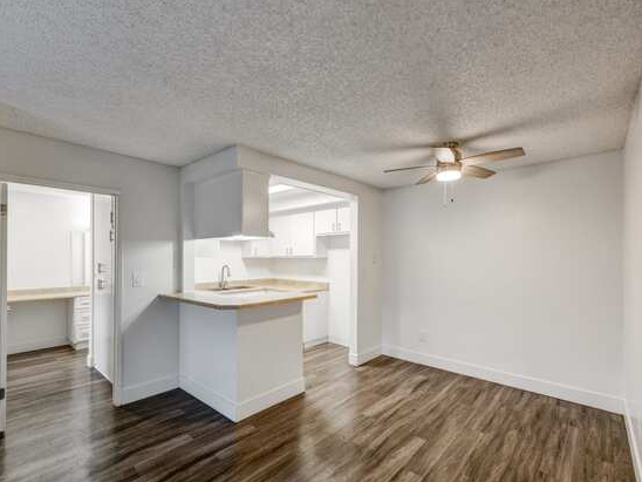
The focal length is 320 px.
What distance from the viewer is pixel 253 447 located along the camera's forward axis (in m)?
2.45

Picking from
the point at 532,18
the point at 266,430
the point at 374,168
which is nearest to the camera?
the point at 532,18

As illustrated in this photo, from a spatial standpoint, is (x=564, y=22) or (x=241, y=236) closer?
(x=564, y=22)

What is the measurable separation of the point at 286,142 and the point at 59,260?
15.4ft

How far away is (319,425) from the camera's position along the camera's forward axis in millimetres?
2757

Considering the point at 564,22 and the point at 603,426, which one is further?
the point at 603,426

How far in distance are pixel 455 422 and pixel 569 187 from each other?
254 centimetres

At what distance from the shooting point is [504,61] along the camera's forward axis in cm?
165

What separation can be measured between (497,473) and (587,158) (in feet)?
9.57

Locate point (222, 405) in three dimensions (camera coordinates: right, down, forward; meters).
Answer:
(-0.90, 1.49, 2.96)

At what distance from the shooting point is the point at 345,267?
208 inches

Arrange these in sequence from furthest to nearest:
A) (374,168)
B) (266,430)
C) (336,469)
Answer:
(374,168) → (266,430) → (336,469)

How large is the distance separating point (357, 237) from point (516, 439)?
261 cm

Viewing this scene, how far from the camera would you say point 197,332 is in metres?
3.31

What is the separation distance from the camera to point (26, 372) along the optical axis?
12.9 feet

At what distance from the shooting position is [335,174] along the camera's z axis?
394cm

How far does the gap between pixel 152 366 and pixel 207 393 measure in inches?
28.3

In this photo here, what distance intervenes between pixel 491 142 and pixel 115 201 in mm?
3553

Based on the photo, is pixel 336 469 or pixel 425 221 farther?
pixel 425 221

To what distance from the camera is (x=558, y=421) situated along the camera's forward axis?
282 cm

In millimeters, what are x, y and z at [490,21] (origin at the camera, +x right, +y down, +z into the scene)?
(716, -926, 1364)

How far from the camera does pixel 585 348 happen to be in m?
3.14

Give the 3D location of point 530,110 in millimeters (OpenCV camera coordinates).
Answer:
(1432, -891, 2208)
